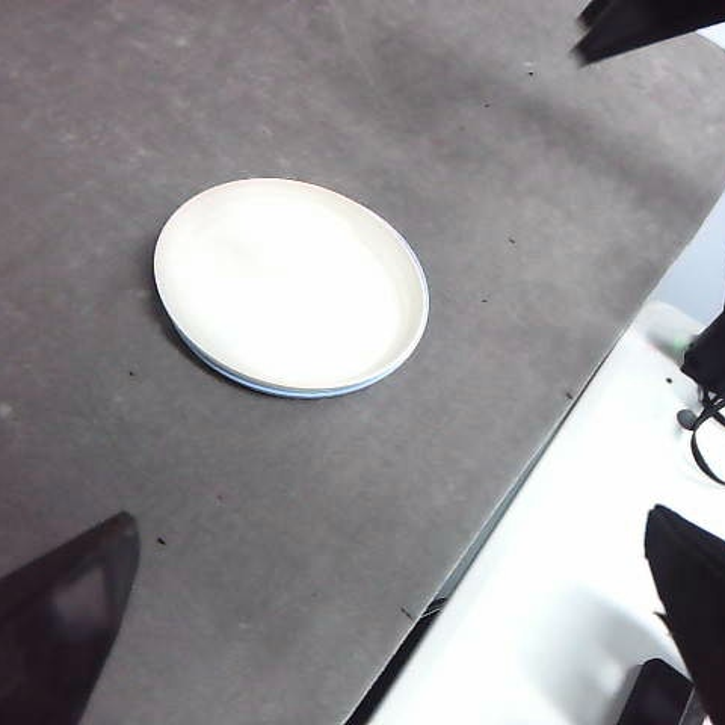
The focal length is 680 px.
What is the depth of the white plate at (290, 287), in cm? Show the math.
Physical size ≈ 20.6 cm
Opposite edges: (160, 234), (417, 341)
Apparent size = √((417 − 160)² + (341 − 234)²) = 278 px
Depth = focal length × physical size ÷ apparent size = 680 × 20.6 ÷ 278 = 50.4 cm
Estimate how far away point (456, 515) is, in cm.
47.5
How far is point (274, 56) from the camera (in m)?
0.693
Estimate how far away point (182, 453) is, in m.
0.454
